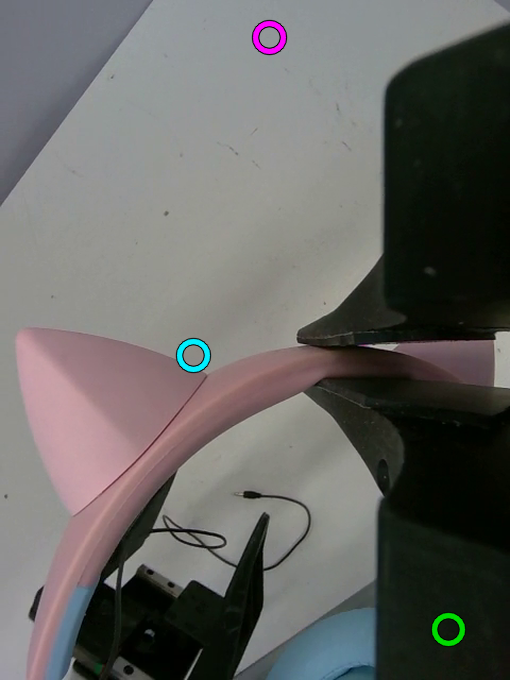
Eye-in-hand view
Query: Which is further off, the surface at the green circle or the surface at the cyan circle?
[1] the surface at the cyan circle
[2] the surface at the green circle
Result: 1
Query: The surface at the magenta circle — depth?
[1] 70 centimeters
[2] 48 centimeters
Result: 2
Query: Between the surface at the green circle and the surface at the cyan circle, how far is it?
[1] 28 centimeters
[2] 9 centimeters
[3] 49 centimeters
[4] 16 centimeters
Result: 3
